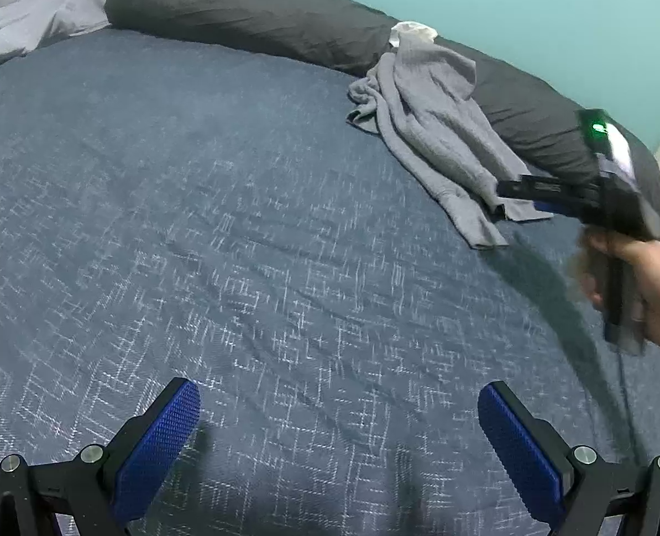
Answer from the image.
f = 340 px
Q1. Between pixel (270, 442) and pixel (152, 215), which is further from where the shot was taken?
A1. pixel (152, 215)

Q2. Can you tell how far pixel (350, 495) is from the camera, in inches? Leave out the unit.
A2. 5.7

Q3. How far away does pixel (497, 440) sit from the point where this was shot, in inches? Leave out the unit.
A3. 3.5

Q4. Along the viewing direction, how far away is pixel (211, 387), in inches? Leave out the unit.
A4. 6.3

Q5. Estimate the distance from the camera to pixel (141, 285). Report lengths in inches. Leave out the unit.
A5. 7.3

Q6. Compute the depth of pixel (161, 130) in camera coordinates. Report lengths in inches. Leave out the unit.
A6. 12.5

Q7. What's the as-the-crow-flies distance from pixel (497, 440) to pixel (141, 285), in inches? Leave out the unit.
A7. 7.9

Q8. need distance pixel (152, 215) to pixel (161, 130)
Report lengths in inches. Leave out the unit.
A8. 6.0

